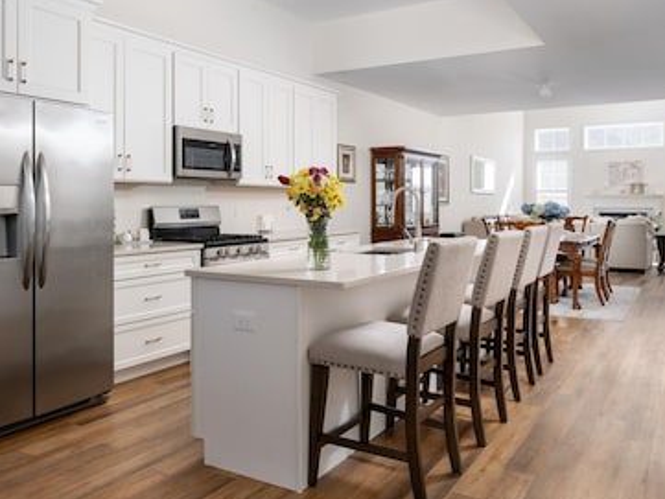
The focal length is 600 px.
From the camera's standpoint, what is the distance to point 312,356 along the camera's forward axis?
94.5 inches

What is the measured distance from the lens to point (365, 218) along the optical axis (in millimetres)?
6979

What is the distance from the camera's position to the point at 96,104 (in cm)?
381

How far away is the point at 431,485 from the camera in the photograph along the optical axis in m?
2.44

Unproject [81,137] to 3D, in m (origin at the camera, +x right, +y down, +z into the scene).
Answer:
(-1.31, -0.60, 3.23)

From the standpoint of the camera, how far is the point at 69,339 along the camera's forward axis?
325cm

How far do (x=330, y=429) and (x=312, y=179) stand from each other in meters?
1.07

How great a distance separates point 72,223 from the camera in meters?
3.22

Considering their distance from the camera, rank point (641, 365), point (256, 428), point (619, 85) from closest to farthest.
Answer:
point (256, 428), point (641, 365), point (619, 85)

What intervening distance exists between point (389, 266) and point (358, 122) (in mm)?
4329

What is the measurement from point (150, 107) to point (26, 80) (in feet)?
3.59

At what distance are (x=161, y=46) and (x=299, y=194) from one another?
2136 millimetres

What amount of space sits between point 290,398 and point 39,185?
65.2 inches

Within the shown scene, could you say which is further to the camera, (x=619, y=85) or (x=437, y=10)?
(x=619, y=85)

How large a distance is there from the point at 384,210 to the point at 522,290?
3.45 metres

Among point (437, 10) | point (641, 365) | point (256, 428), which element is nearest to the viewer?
point (256, 428)

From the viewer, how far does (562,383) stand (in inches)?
144

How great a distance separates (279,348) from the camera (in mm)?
2431

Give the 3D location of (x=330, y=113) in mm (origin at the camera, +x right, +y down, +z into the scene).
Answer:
(-12, -1369, 5946)

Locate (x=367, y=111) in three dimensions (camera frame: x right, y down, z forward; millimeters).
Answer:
(418, -1629, 6958)

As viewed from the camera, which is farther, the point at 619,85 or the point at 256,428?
the point at 619,85

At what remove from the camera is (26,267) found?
3007mm

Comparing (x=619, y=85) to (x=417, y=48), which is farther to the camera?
(x=619, y=85)
